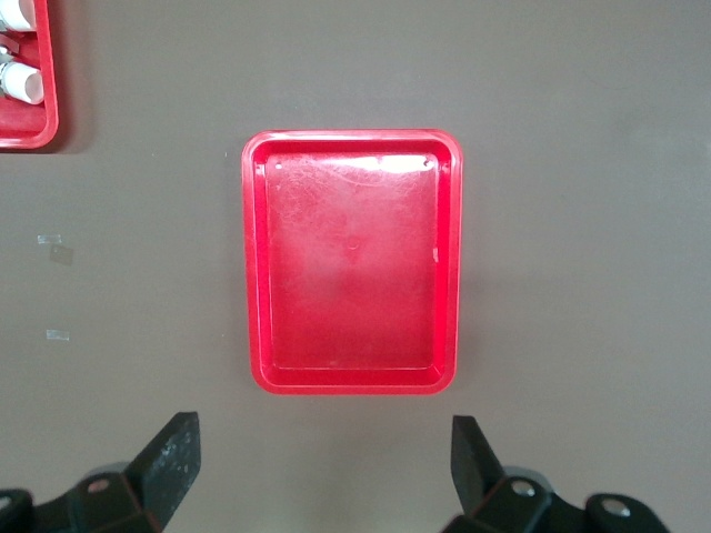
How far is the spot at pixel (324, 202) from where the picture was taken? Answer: 55.3 centimetres
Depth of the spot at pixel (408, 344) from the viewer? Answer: 58.1 centimetres
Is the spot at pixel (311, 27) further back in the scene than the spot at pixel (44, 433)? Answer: no
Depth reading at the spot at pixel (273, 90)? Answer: 53.3 centimetres
